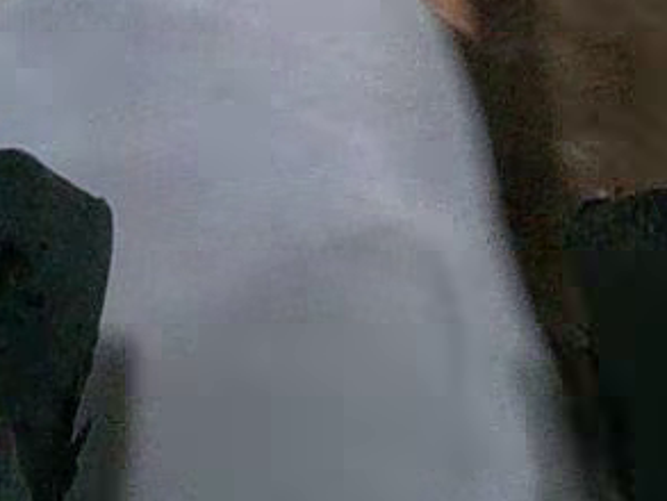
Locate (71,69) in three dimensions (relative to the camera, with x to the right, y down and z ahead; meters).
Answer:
(-0.047, -0.032, 0.161)

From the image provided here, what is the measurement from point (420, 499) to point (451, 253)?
0.03m

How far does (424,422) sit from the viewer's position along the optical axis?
12.2 centimetres

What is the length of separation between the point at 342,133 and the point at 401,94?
1.3 cm

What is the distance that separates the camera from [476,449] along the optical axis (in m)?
0.12

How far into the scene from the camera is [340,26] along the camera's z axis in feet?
0.53

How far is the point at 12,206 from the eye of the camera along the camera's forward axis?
8.1 centimetres

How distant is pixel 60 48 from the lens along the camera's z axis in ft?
0.54

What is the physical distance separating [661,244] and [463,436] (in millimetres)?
40

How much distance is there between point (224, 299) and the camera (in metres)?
0.13

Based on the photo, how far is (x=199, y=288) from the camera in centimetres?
12.7

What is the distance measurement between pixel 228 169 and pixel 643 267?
6.8 cm

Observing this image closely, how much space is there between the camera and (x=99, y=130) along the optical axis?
0.15 m

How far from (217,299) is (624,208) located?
2.18 inches

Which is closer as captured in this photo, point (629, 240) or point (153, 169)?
point (629, 240)

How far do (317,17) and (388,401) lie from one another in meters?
0.07

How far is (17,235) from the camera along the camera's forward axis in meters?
0.08

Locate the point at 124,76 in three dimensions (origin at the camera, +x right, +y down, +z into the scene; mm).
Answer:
(-36, -30, 157)

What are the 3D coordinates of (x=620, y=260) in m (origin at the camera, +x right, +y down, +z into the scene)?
(0.029, 0.001, 0.097)
